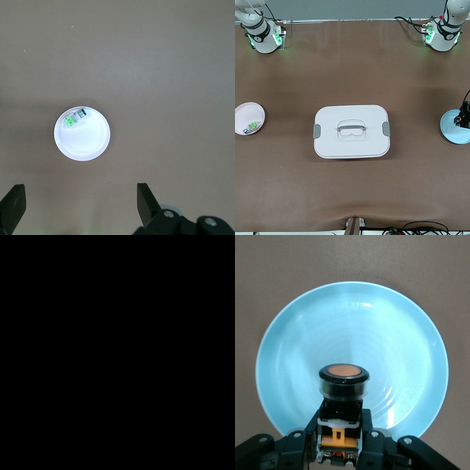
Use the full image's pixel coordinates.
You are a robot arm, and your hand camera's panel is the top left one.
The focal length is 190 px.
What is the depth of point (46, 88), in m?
0.617
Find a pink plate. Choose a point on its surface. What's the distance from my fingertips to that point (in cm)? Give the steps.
Where the fingertips would meet: pixel (81, 187), depth ≈ 16.4 cm
Pink plate: pixel (90, 144), depth ≈ 64.3 cm
Forward = object depth - fingertip depth = 64.3 - 16.4 = 47.9 cm
Right of the fingertips ≈ 0.0 cm
Down from the fingertips ≈ 3.0 cm
Straight-line distance = sqrt(forward^2 + right^2 + down^2) = sqrt(47.9^2 + 0.0^2 + 3.0^2) = 48.0 cm
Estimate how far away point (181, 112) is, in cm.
62.5
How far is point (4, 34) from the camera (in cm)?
58.9
